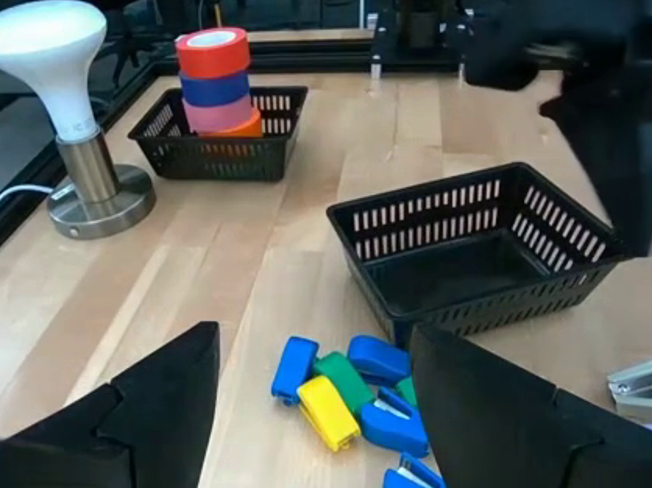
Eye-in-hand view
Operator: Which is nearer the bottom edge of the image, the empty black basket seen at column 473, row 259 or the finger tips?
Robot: the finger tips
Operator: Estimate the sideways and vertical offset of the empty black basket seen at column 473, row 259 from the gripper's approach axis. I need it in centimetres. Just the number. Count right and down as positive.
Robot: (14.5, 7.6)
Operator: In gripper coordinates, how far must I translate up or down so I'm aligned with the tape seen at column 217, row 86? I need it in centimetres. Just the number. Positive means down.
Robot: -4.5
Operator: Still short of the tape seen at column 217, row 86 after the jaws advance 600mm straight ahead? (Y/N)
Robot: N
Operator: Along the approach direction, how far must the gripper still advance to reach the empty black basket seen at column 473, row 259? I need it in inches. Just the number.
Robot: 10.3
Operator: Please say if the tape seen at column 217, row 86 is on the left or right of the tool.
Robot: left
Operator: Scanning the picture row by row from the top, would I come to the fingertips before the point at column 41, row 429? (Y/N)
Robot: Y
